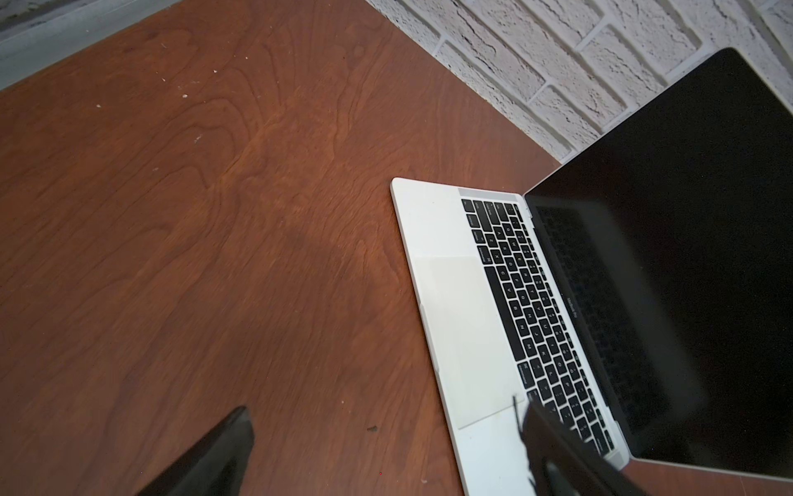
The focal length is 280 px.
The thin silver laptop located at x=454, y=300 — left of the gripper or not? no
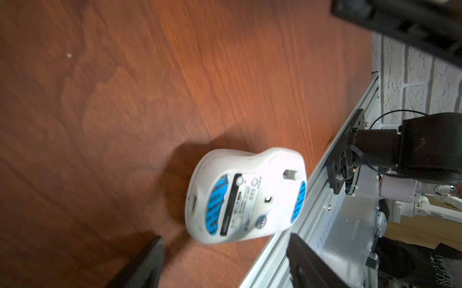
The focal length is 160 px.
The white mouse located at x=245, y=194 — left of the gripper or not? no
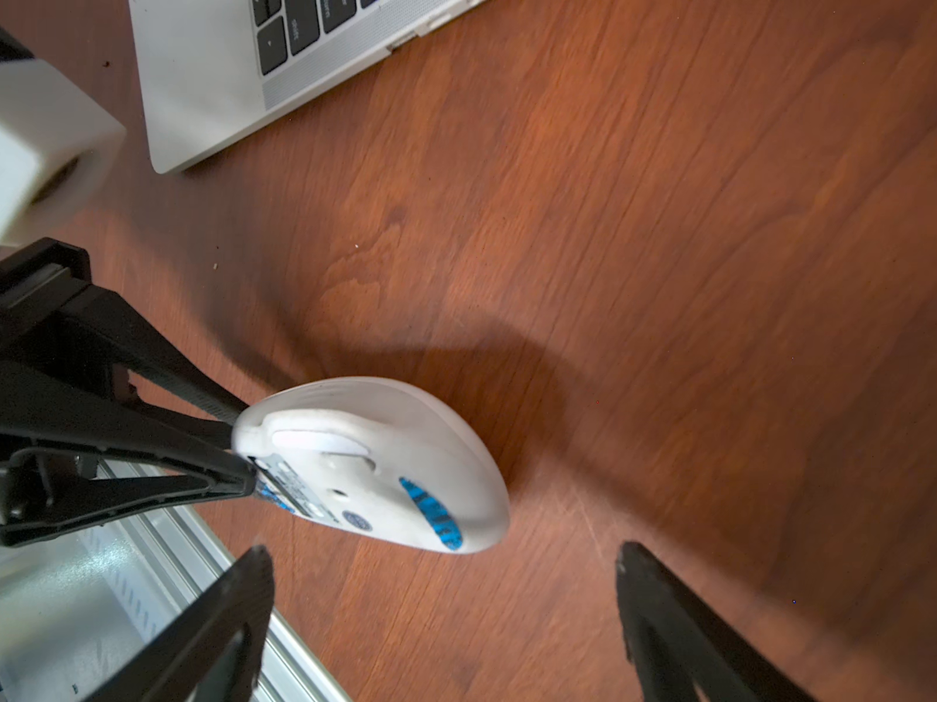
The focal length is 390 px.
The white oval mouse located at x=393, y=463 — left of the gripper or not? yes
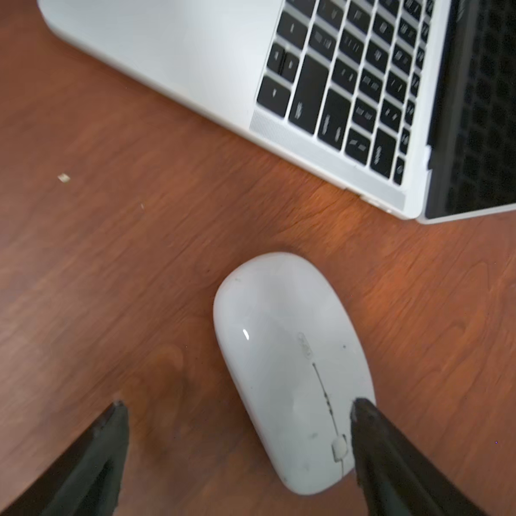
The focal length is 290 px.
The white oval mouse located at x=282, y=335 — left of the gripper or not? no
